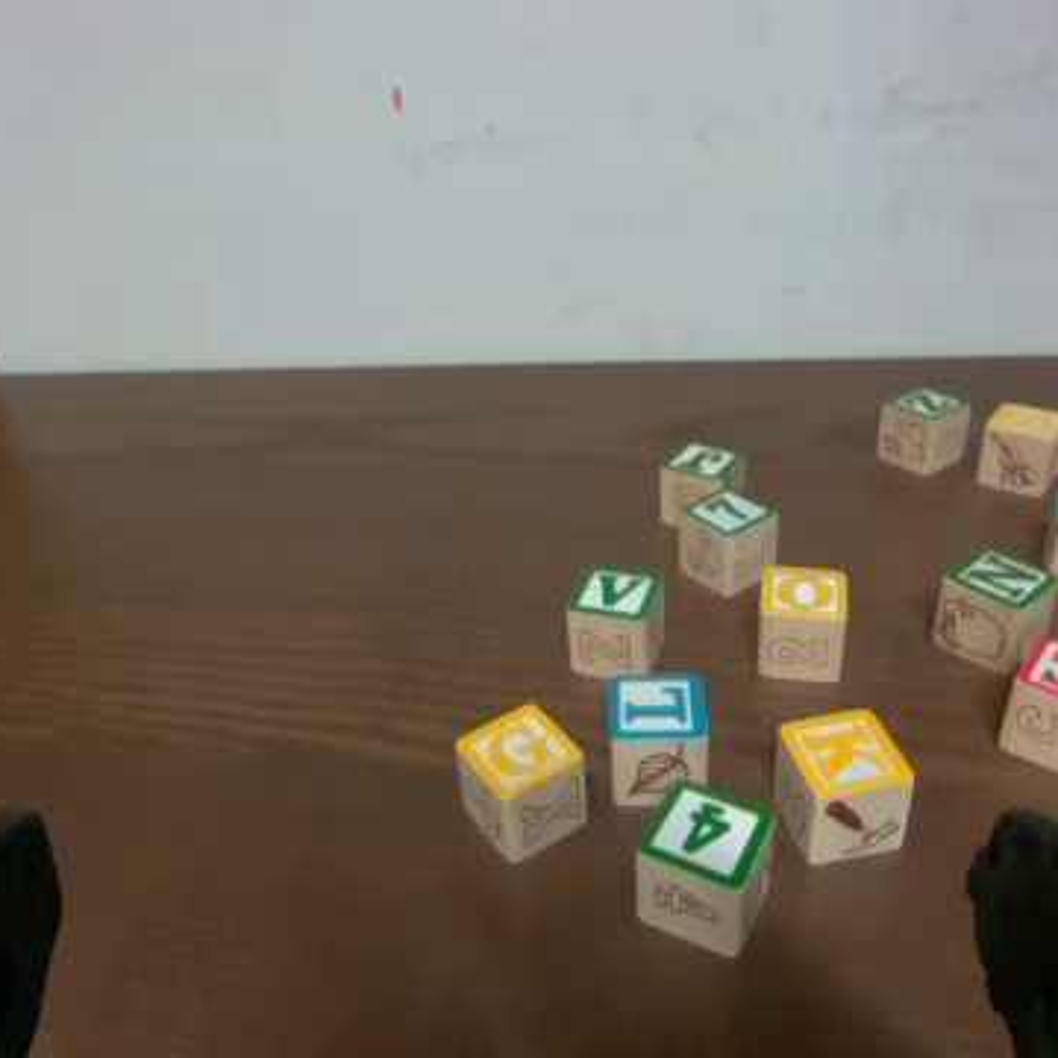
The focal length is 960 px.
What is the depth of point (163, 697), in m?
0.376
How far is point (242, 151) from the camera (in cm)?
59.3
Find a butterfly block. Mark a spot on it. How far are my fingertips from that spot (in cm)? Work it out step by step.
Where the fingertips would meet: pixel (497, 867), depth ≈ 9.5 cm
Butterfly block: pixel (841, 774), depth ≈ 27.4 cm
Ahead = object depth - fingertip depth = 27.4 - 9.5 = 17.9 cm
Right of the fingertips ≈ 9.7 cm
Down from the fingertips ≈ 3.7 cm
Total distance = sqrt(ahead^2 + right^2 + down^2) = sqrt(17.9^2 + 9.7^2 + 3.7^2) = 20.7 cm
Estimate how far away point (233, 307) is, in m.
0.649
